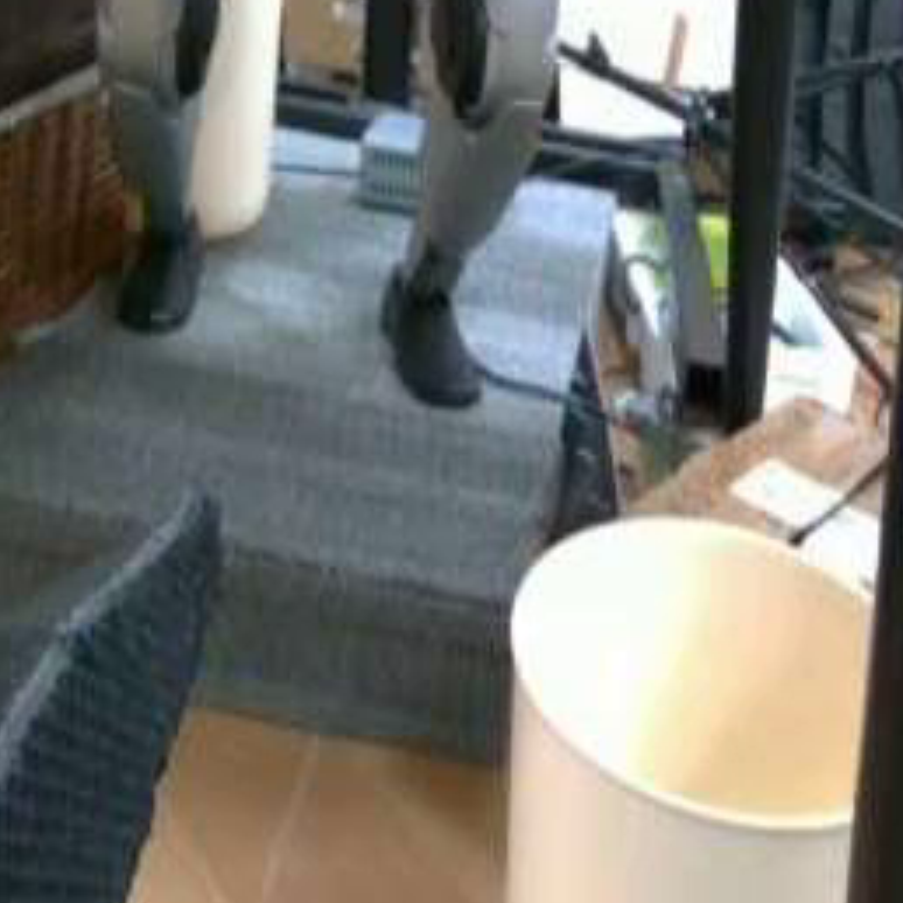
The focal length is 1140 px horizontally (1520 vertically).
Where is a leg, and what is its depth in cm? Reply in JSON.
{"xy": [495, 12], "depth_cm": 90.4}
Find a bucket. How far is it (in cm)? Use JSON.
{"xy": [687, 659], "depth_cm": 70.3}
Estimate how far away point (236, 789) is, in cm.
86.0
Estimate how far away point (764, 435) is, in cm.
93.9
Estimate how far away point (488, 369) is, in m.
1.182
